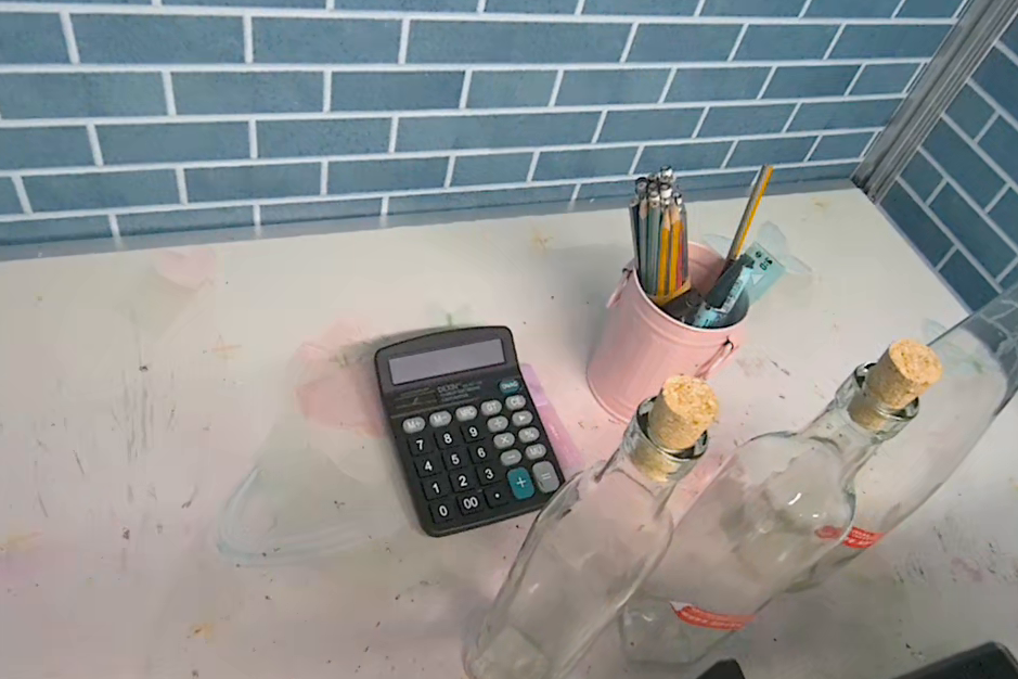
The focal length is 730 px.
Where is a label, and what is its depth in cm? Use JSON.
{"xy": [692, 616], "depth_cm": 43.2}
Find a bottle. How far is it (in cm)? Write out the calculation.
Pixel: (597, 539)
Edges: (550, 504), (644, 577)
Span in pixels = sqrt((644 - 550)^2 + (577 - 504)^2) = 119 px
Real span ≈ 5.2 cm
Depth = focal length * real span / span in pixels = 730 * 5.2 / 119 = 31.9 cm
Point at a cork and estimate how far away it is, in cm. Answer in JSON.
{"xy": [909, 367], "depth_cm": 30.0}
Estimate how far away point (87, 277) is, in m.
0.599
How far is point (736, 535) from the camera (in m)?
0.381
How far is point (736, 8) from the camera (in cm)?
67.3
